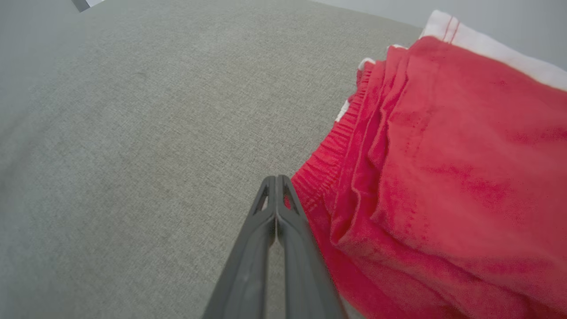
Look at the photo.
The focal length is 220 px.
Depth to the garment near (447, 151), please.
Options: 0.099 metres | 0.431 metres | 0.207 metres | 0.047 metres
0.099 metres
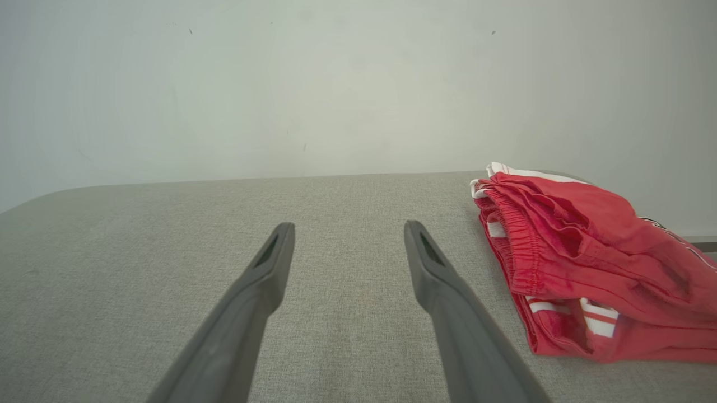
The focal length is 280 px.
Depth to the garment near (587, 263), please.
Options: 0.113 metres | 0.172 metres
0.172 metres
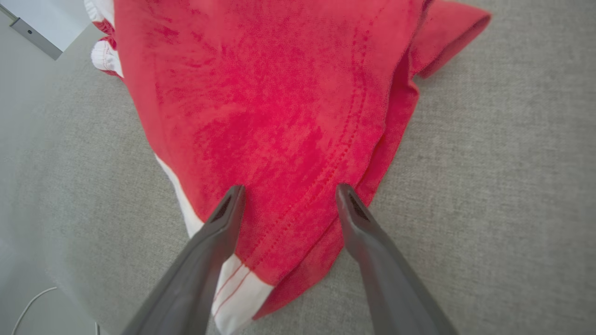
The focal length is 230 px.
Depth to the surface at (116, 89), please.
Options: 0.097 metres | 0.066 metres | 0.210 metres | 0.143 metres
0.210 metres
